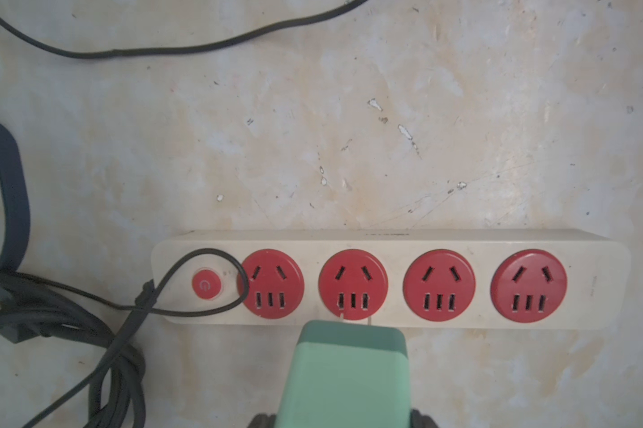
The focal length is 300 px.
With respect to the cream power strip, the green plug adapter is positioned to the left in the frame.
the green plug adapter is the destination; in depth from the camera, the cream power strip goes closer
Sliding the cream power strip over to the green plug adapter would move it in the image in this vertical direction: down.
